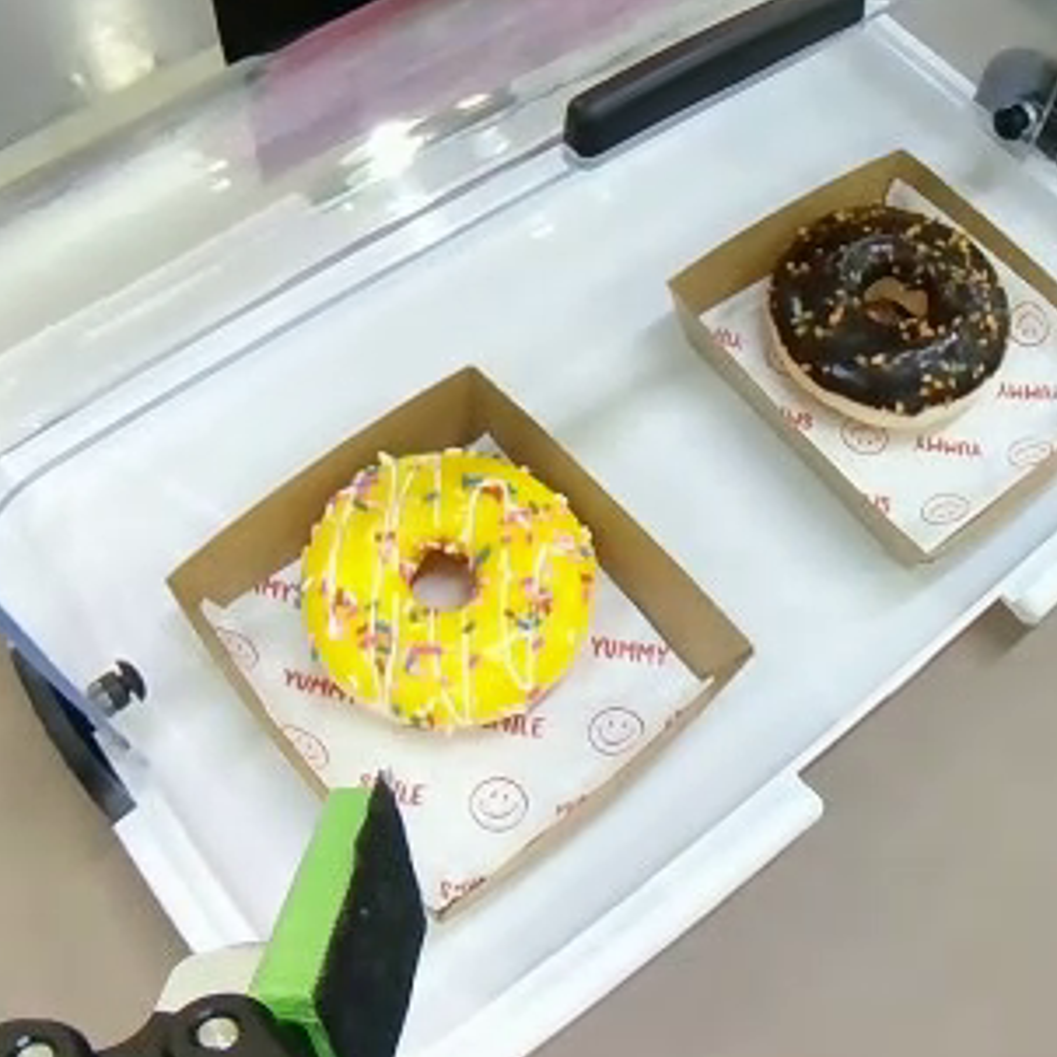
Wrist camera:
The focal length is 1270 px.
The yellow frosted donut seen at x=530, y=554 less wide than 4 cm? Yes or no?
no

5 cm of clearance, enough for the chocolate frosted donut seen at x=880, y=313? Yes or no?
no

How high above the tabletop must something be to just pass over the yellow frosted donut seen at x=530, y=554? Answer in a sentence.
Measured up from the tabletop, the highest point of the yellow frosted donut seen at x=530, y=554 is at 4.3 cm.

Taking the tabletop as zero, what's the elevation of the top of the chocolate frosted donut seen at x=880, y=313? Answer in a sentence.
Measured up from the tabletop, the highest point of the chocolate frosted donut seen at x=880, y=313 is at 3.7 cm.

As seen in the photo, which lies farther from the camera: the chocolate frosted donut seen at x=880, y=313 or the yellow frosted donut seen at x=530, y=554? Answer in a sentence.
Comparing how far the chocolate frosted donut seen at x=880, y=313 and the yellow frosted donut seen at x=530, y=554 are from the camera, the farther is the chocolate frosted donut.

